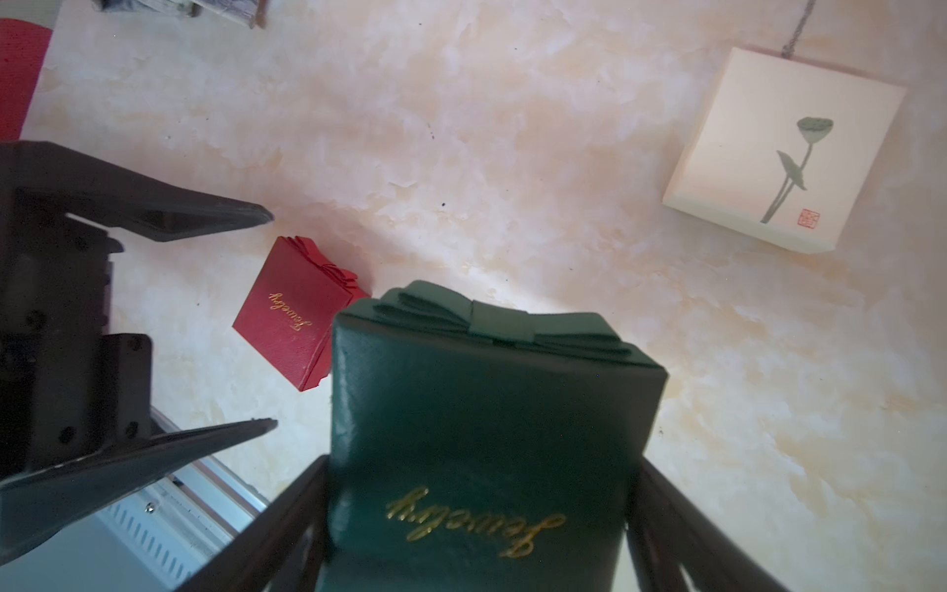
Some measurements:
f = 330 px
To reach the red box @ <298, 313>, the hand has to go left.
